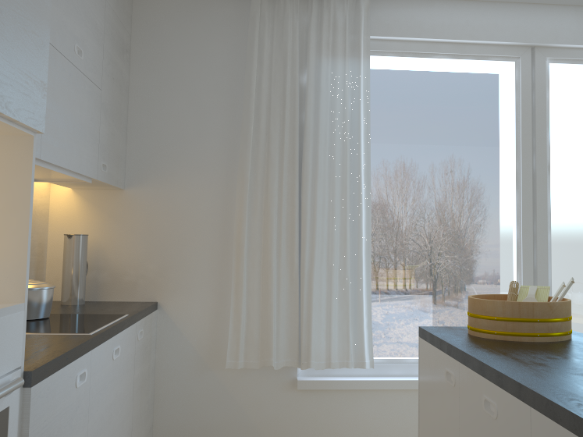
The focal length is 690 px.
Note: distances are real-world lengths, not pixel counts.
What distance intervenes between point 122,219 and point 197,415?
3.68 ft

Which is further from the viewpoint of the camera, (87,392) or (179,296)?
(179,296)

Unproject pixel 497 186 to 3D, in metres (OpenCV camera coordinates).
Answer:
(1.20, -0.19, 3.97)

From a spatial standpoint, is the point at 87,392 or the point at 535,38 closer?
the point at 87,392

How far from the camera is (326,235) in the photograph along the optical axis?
3.74 m

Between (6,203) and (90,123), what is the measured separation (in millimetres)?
1332

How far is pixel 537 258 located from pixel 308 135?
4.93ft

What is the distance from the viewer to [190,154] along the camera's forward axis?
3825mm

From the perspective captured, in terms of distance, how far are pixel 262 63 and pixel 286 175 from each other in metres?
0.64

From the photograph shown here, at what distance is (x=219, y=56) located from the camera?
3.85 m

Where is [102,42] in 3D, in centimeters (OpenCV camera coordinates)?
(-87, -81, 321)

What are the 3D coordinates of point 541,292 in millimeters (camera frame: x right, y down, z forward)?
(989, 293, 2705)

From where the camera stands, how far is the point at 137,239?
12.5ft

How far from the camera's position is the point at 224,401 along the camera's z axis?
12.4ft

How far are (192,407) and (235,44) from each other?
6.54 ft

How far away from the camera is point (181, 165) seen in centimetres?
382

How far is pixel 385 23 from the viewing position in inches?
153

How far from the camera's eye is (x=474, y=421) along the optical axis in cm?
204

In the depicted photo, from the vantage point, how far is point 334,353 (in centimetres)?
369

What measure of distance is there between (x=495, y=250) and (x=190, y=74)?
2.00 m
